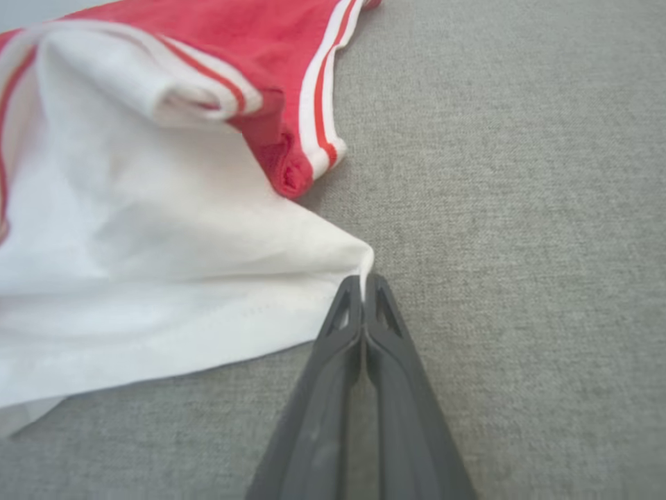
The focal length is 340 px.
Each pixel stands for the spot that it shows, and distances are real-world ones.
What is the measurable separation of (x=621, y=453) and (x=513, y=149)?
10.2 centimetres

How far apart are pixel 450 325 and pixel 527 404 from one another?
0.03 m

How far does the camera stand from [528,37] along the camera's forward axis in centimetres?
16.9

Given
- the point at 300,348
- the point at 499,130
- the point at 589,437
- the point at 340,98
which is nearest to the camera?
the point at 589,437

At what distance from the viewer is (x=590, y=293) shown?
88 millimetres

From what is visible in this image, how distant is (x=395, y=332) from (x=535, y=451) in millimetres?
45

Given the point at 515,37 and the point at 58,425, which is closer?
the point at 58,425

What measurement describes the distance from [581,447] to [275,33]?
8.78 inches

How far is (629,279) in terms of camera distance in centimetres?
8.7

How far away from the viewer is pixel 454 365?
86mm

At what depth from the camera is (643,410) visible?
0.232 feet

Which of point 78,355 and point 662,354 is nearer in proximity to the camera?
point 662,354

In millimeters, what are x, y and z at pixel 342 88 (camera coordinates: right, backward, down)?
(5, -164, -75)

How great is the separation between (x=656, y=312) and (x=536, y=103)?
96 millimetres

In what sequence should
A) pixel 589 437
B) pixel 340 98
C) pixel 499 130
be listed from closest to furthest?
pixel 589 437, pixel 499 130, pixel 340 98

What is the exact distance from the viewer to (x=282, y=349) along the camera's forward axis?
0.10m

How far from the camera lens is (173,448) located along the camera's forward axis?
92mm

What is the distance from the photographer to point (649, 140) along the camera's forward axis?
11.3 centimetres

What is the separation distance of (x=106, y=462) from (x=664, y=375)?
0.496ft

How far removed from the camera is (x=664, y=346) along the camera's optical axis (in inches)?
3.00

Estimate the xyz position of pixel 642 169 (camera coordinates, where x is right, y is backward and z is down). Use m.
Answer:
(0.108, -0.106, -0.029)

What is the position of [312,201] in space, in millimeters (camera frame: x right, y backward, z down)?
(-7, -126, -18)

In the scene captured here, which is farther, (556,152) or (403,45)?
(403,45)
